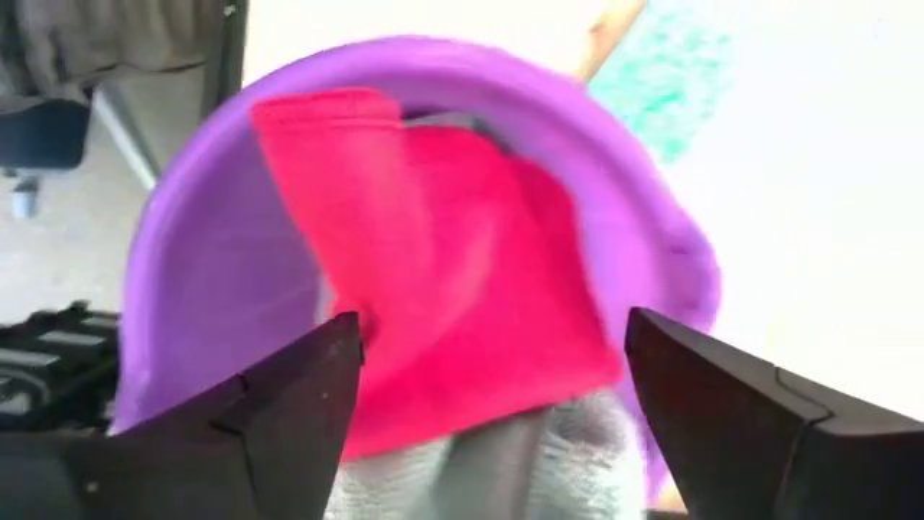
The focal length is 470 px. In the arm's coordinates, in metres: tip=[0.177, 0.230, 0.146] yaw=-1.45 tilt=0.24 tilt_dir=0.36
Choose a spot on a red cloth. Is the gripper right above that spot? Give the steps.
Red cloth: at (449, 275)
Going straight down, the gripper lands at: (501, 309)
Offset right in the image ~ -0.015 m
Offset up in the image ~ 0.011 m
Image right, in the arm's axes = (cos(yaw), sin(yaw)) = (cos(-1.45), sin(-1.45)) = (0.121, -0.993)
Image up, in the arm's axes = (-sin(yaw), cos(yaw)) = (0.993, 0.121)
Move = offset right * image right + offset up * image up = -0.015 * (0.121, -0.993) + 0.011 * (0.993, 0.121) = (0.009, 0.016) m
New position = tip + move = (0.177, 0.230) + (0.009, 0.016) = (0.186, 0.246) m
Distance to move = sqrt(0.009**2 + 0.016**2) = 0.018 m
Lined up (within 0.02 m)? 0.018 < 0.02, so yes
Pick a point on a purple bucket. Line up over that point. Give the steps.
Purple bucket: at (202, 260)
Going straight down, the gripper lands at: (501, 309)
Offset right in the image ~ -0.094 m
Offset up in the image ~ 0.012 m
Image right, in the arm's axes = (cos(yaw), sin(yaw)) = (cos(-1.45), sin(-1.45)) = (0.121, -0.993)
Image up, in the arm's axes = (-sin(yaw), cos(yaw)) = (0.993, 0.121)
Move = offset right * image right + offset up * image up = -0.094 * (0.121, -0.993) + 0.012 * (0.993, 0.121) = (0.001, 0.095) m
New position = tip + move = (0.177, 0.230) + (0.001, 0.095) = (0.178, 0.325) m
Distance to move = sqrt(0.001**2 + 0.095**2) = 0.095 m
Already lined up (within 0.02 m)? 0.095 >= 0.02, so no
